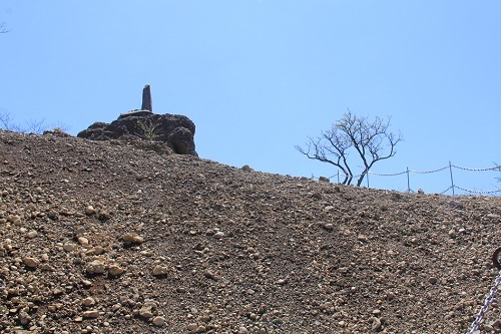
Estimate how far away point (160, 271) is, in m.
5.664
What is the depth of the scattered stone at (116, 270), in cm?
551.6
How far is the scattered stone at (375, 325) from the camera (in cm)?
534.8
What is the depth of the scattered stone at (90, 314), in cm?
494.5
